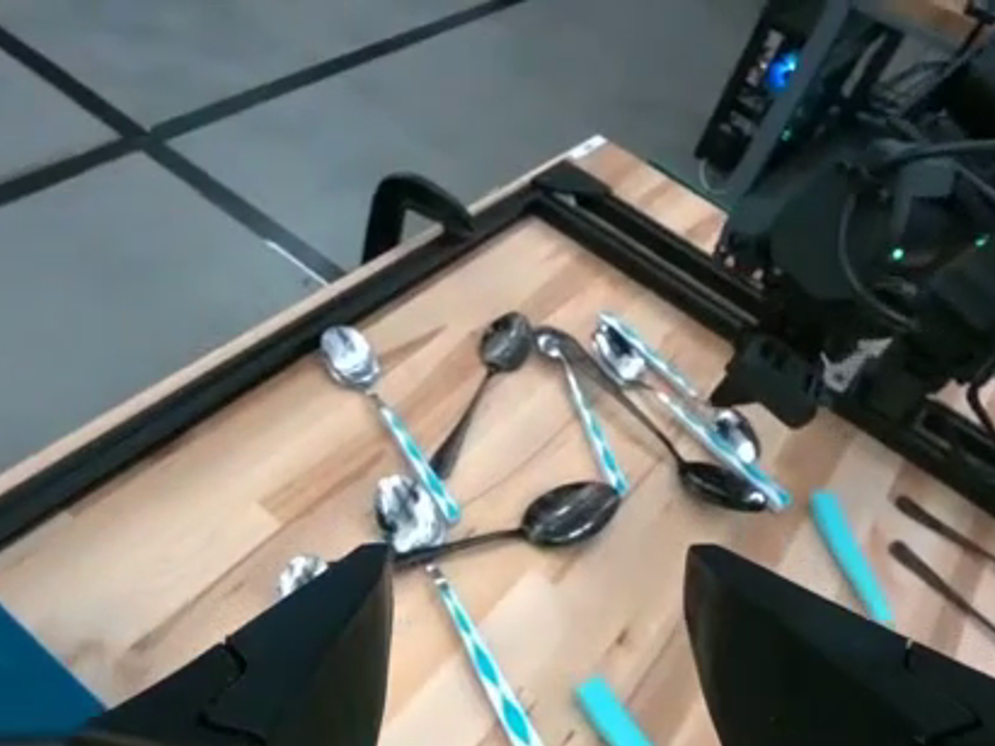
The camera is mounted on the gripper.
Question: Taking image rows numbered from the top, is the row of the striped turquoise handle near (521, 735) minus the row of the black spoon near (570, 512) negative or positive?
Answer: positive

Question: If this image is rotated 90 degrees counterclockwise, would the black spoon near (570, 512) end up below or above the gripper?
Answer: above

